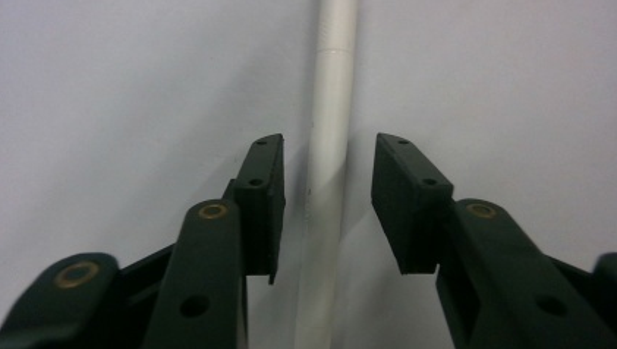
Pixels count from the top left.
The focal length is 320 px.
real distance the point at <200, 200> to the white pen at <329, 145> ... 5.4 cm
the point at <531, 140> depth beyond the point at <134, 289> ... 5.2 cm
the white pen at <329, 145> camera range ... 10.9 cm
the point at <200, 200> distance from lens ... 12.2 cm
